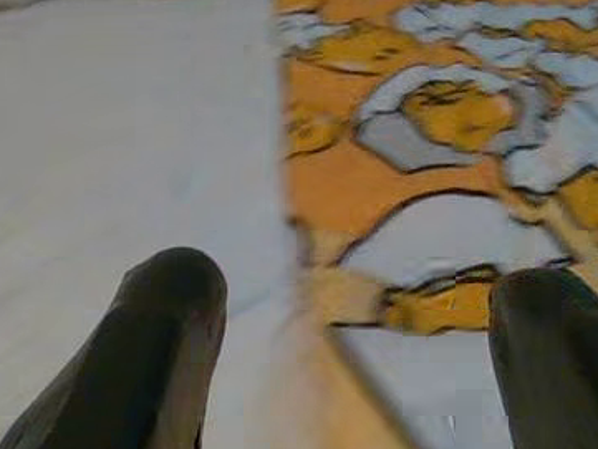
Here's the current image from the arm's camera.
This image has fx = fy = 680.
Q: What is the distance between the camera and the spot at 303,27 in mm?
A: 830 millimeters
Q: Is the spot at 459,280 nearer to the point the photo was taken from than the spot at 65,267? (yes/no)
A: yes
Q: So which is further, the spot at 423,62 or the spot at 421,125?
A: the spot at 423,62
